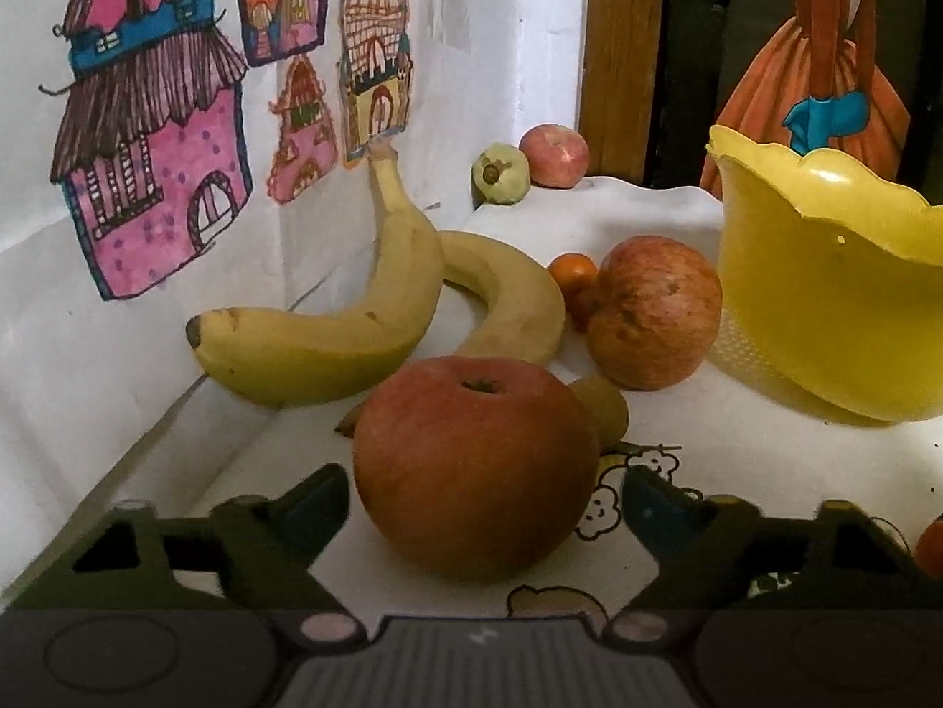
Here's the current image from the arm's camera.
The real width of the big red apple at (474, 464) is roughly 2.6 inches.
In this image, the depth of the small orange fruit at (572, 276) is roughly 10.7 inches.
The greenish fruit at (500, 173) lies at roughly 16.3 inches from the camera.
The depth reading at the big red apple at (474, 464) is 4.9 inches.
